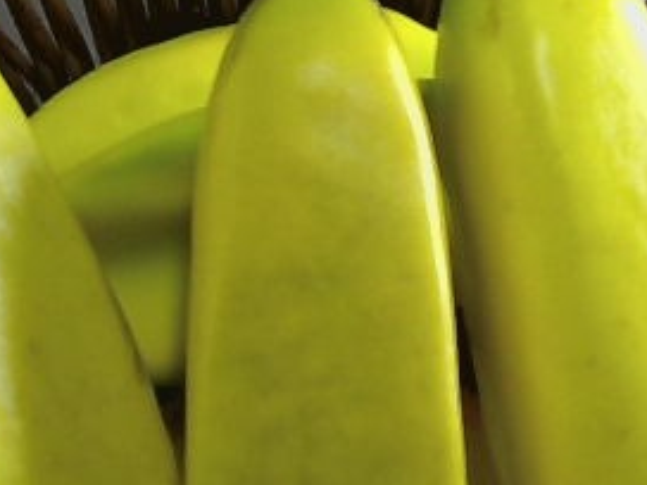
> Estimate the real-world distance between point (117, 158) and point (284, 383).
around 56 millimeters
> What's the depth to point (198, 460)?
around 148 millimeters
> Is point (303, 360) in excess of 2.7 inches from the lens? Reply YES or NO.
YES
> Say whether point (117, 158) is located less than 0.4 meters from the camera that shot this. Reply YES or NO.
YES
